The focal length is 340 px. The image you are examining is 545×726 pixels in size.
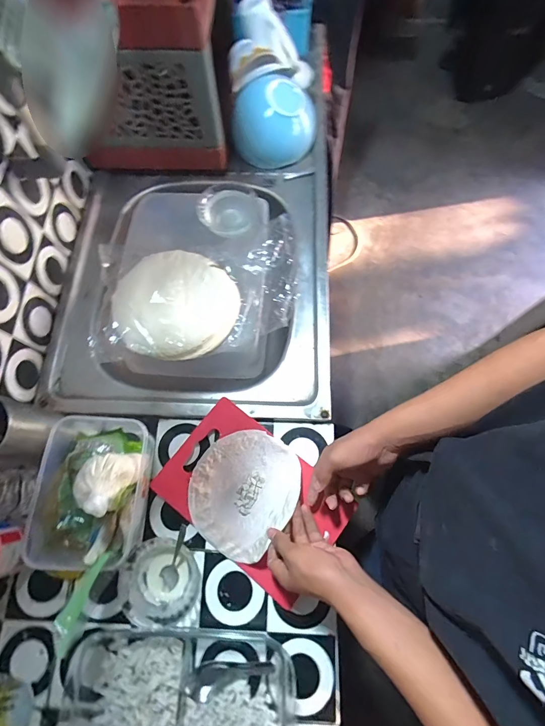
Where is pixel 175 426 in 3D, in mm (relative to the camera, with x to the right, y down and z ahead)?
(-167, 110, 588)

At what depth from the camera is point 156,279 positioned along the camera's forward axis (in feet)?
1.906

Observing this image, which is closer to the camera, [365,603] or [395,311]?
[365,603]

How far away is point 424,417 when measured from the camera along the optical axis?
410 mm

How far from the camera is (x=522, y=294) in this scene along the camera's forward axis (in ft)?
5.272

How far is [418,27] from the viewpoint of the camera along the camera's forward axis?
1985mm

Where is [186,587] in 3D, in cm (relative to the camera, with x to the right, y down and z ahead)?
(-12.7, 33.0, 50.2)

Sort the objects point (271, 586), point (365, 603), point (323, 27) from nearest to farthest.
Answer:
1. point (365, 603)
2. point (271, 586)
3. point (323, 27)

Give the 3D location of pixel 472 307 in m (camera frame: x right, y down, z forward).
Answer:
(0.936, -0.261, 1.601)

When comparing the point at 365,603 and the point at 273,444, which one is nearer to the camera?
the point at 365,603

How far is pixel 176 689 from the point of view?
45.8cm

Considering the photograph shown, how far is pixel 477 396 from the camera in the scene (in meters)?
0.380

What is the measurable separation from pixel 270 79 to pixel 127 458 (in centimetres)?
72.3

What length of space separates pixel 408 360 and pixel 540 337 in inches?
47.25

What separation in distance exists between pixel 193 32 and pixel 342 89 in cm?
67.8

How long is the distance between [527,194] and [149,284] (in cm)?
216.3

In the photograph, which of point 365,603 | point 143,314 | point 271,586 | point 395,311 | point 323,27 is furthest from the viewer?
point 395,311

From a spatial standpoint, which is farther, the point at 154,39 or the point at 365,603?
the point at 154,39

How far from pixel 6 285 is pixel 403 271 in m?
1.517

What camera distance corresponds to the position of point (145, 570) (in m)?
0.518

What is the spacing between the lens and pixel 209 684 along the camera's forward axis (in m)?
0.460

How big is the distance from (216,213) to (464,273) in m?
1.420

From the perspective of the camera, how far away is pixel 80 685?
48.3 cm
